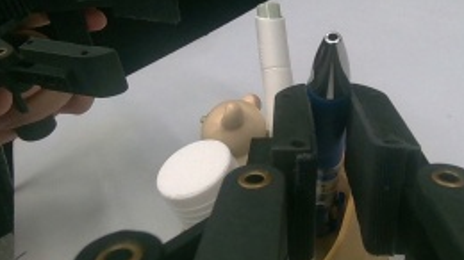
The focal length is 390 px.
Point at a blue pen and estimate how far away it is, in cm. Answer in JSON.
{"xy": [329, 86], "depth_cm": 9.5}
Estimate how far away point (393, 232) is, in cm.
7.7
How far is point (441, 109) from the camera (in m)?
0.270
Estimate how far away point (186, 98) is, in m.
0.385
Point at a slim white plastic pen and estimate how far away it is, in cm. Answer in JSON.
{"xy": [270, 22], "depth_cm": 16.9}
